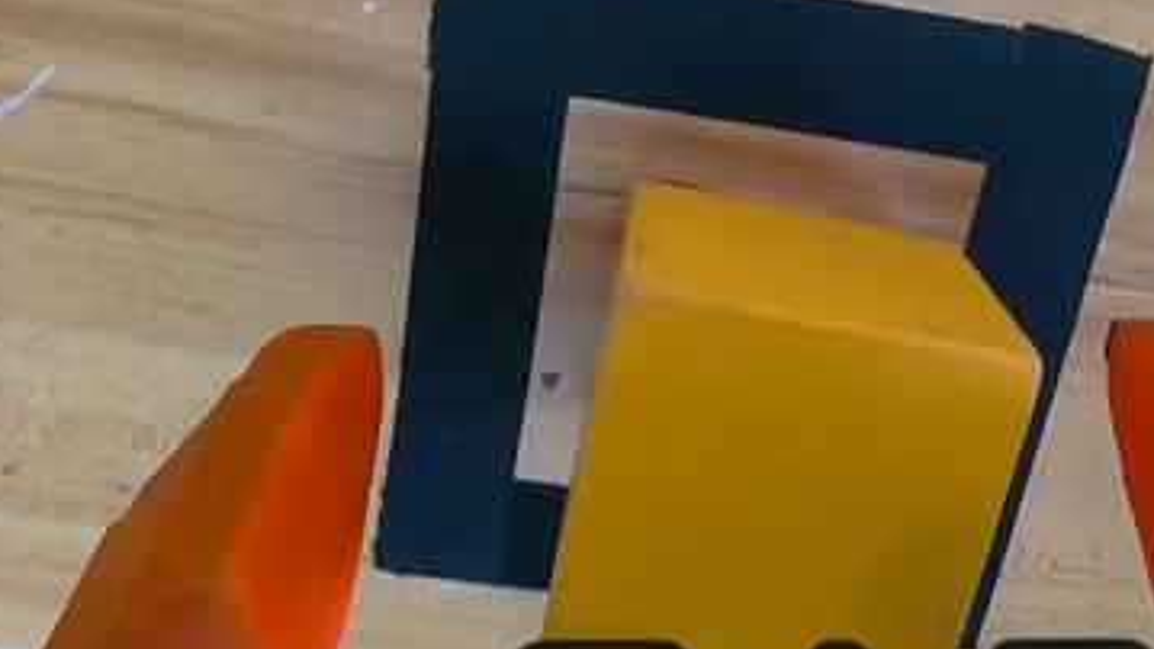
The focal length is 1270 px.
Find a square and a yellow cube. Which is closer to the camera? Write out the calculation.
Square: at (480, 239), depth ≈ 18.9 cm
Yellow cube: at (779, 416), depth ≈ 11.1 cm
Depths: 11.1 < 18.9
Answer: yellow cube
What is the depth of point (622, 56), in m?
0.181
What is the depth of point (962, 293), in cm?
13.0
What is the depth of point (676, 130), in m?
0.184
